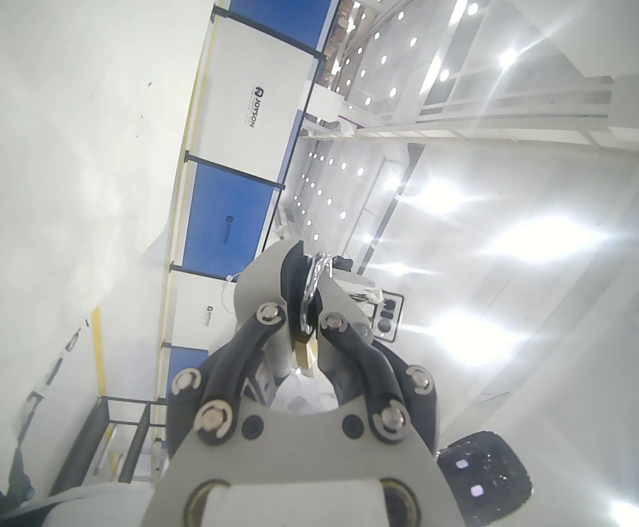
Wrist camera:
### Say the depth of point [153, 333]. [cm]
358.7 centimeters

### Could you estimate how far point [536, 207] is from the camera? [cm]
333.7 centimeters

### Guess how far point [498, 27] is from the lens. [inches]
131.3 inches

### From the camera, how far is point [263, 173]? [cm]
313.3 centimeters

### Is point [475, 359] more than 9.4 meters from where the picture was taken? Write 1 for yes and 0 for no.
0

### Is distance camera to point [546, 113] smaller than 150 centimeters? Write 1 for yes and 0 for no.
0

